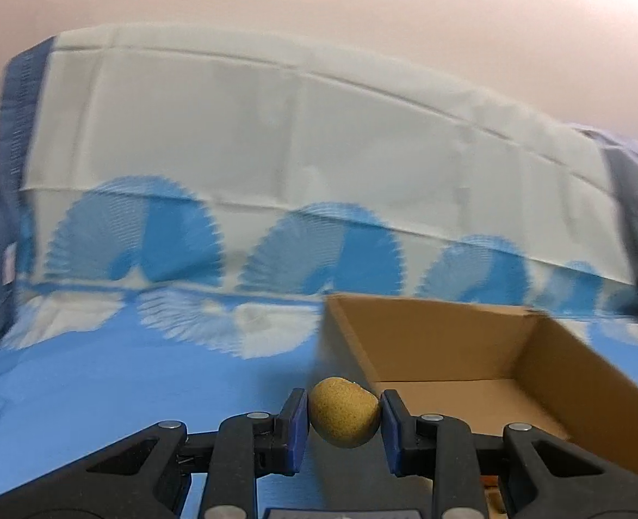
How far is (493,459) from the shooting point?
86 millimetres

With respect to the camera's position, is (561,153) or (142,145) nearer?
(142,145)

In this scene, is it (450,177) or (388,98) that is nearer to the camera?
(388,98)

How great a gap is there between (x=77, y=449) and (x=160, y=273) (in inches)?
12.37

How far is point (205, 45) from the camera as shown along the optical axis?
542 mm

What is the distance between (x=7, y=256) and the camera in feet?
1.438

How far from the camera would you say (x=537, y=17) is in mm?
803

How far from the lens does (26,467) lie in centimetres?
24.8

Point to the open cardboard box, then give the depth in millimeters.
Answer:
[630, 400], 301 millimeters

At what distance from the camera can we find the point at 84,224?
512 mm

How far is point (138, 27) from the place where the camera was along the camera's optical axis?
20.22 inches

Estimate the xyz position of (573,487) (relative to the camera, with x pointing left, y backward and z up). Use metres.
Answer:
(-0.047, -0.056, -0.042)

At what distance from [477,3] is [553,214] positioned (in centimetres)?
52.7

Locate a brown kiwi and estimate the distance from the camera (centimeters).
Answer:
[344,412], 12.8 centimeters

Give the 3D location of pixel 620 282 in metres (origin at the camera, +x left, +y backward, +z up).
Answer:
(-0.800, -0.864, -0.042)

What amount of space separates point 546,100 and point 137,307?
102.8cm

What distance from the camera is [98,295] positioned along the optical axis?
1.766ft

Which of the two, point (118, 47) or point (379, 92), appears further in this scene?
point (379, 92)

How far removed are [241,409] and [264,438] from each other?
324mm
